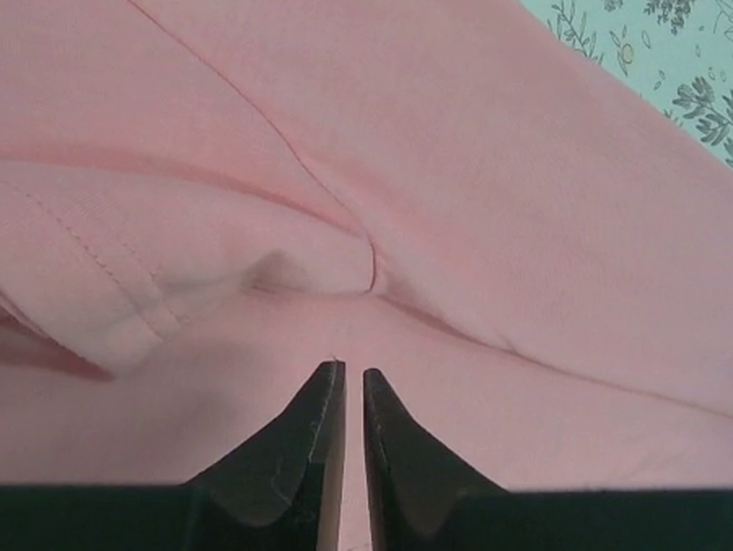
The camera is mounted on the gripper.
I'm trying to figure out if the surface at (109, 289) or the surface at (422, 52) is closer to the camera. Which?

the surface at (109, 289)

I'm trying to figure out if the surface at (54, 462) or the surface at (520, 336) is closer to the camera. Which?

the surface at (54, 462)

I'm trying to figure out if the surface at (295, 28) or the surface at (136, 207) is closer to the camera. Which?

the surface at (136, 207)

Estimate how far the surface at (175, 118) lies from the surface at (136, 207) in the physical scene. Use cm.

around 3.4 centimeters

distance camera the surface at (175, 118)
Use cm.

around 15.7 centimeters

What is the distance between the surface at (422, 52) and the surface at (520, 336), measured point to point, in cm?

around 10.4 centimeters

